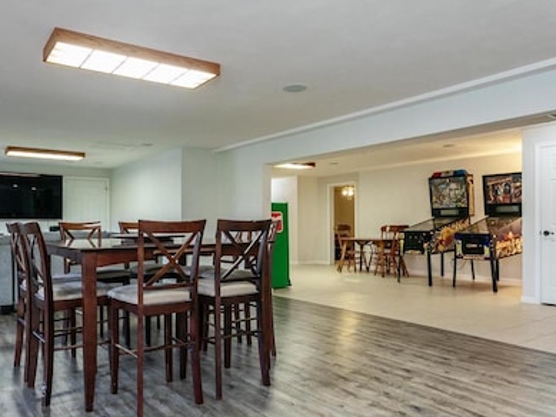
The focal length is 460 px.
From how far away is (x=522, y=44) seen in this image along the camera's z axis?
345 centimetres

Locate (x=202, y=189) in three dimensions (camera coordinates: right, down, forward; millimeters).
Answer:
(-1253, -311, 7410)

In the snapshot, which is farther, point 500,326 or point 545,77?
point 500,326

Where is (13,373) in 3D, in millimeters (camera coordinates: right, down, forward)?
(-1850, 1159, 2989)

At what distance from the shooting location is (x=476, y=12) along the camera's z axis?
2.88m

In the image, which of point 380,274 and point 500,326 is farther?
point 380,274

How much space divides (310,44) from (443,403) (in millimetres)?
2412

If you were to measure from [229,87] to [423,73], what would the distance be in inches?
63.9

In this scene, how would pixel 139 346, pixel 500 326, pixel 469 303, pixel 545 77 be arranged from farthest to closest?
pixel 469 303 > pixel 500 326 > pixel 545 77 > pixel 139 346

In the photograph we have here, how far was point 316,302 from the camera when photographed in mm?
6180

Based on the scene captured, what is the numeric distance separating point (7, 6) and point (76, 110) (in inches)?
97.3

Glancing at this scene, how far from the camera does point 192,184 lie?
7288 mm

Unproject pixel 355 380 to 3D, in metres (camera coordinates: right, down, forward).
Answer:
(0.50, 1.14, 3.14)

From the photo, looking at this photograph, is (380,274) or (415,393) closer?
(415,393)

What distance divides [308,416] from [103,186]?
8640mm

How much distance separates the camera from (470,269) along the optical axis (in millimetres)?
8876

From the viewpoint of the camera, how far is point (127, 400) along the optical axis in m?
2.65

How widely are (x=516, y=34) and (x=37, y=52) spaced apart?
3231 mm

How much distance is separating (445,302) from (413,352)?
2.77 m

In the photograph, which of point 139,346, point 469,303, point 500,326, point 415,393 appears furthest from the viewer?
point 469,303

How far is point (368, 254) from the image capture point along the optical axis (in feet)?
35.9

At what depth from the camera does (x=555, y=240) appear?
625cm

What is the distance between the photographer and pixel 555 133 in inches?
246
